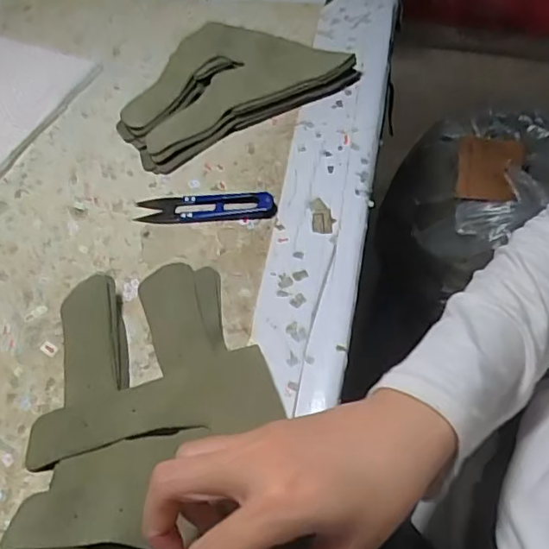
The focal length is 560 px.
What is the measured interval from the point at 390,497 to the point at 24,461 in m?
0.21

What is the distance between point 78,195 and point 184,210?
0.294ft

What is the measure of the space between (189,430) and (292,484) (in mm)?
102

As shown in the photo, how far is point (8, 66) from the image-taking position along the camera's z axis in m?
0.54

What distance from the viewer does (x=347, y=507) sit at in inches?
9.07

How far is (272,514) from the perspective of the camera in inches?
8.87

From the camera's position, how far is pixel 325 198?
0.42 meters

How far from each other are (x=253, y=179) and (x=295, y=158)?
0.04 meters

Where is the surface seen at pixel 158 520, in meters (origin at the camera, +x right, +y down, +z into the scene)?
(-0.050, 0.106, 0.242)

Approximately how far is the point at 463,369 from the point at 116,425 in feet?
0.63

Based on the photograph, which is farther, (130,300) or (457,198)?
(457,198)

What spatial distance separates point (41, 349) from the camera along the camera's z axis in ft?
1.19

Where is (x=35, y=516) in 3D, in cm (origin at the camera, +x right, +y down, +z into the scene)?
(-12.7, 12.9, 29.8)

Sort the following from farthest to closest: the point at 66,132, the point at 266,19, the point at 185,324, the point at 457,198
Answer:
the point at 457,198 > the point at 266,19 > the point at 66,132 > the point at 185,324

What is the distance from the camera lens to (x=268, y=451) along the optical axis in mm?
246

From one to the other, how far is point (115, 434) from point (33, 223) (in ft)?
0.63

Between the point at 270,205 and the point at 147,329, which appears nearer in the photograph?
the point at 147,329

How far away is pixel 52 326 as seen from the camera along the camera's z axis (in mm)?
371

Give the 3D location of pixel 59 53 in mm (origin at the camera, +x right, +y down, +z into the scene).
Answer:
(-204, -210, 533)

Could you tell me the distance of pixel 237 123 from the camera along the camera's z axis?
1.503 feet

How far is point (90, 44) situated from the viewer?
0.54 m

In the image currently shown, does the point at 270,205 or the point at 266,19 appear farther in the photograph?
the point at 266,19

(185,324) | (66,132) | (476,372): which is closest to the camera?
(476,372)
